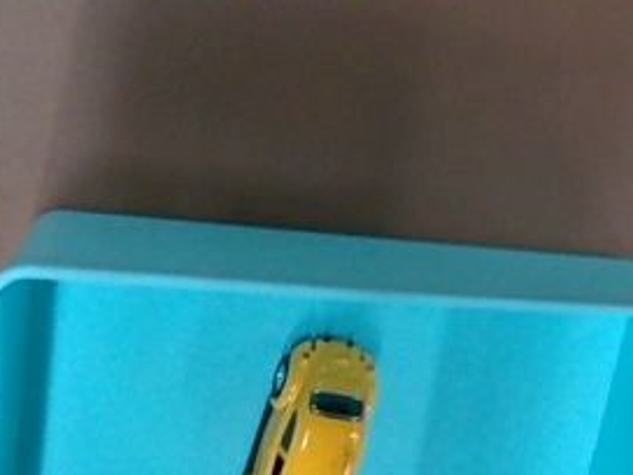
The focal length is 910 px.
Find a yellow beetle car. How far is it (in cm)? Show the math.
Pixel: (310, 438)
Edge pixels: (260, 429), (357, 461)
Size in pixels = √((357 - 260)² + (461 - 429)²) = 102 px
Physical size ≈ 4.9 cm
Distance = focal length × physical size / size in pixels = 910 × 4.9 / 102 = 43.7 cm
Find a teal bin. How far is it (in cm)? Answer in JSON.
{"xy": [569, 394], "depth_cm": 48.5}
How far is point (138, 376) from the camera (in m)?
0.408
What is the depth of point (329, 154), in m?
0.409
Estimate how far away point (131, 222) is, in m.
0.374
